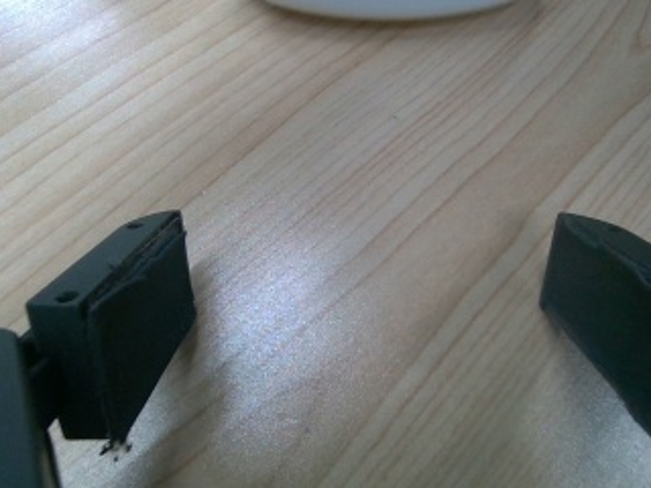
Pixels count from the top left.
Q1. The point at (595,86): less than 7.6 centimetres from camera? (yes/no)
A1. No.

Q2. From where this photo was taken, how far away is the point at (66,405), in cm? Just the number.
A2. 6.5

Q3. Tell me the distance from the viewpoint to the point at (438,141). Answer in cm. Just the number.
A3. 12.1

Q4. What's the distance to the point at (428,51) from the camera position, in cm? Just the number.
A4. 13.6

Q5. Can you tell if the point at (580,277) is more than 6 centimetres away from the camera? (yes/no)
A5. Yes.

